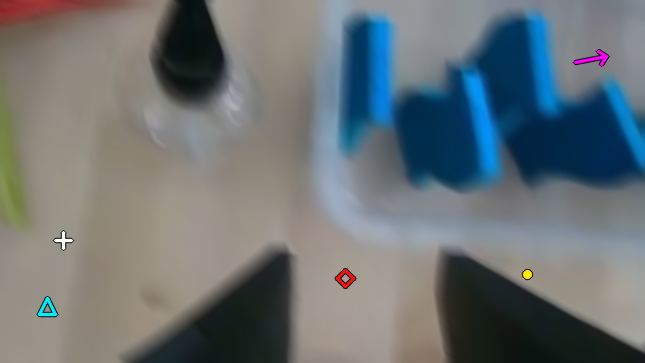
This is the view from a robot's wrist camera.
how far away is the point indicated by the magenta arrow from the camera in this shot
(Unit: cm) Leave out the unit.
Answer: 47.4
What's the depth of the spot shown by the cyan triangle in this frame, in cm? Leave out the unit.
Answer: 35.1
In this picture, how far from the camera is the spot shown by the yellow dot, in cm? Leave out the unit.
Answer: 43.8
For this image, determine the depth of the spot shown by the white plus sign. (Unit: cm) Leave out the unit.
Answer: 35.7
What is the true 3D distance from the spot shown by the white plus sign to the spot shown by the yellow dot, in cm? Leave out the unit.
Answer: 35.4
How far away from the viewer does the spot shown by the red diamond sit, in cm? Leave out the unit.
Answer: 40.3
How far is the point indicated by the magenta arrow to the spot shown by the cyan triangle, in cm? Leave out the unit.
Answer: 48.9
